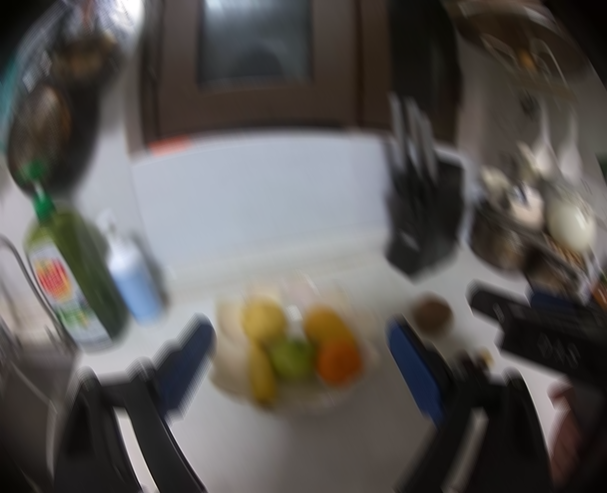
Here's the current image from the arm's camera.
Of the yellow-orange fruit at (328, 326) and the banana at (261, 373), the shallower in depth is the banana.
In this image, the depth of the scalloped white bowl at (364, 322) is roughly 26.4 cm.
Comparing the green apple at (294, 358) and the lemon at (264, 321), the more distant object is the lemon.
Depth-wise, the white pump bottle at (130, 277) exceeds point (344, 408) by 3.9 cm.
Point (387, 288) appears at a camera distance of 40.1 cm.
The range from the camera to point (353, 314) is 28.0 cm.
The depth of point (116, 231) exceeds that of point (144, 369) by 17.9 cm.
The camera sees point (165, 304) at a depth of 35.8 cm.
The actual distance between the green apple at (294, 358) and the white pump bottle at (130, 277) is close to 24.3 cm.
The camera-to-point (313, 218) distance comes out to 41.1 cm.
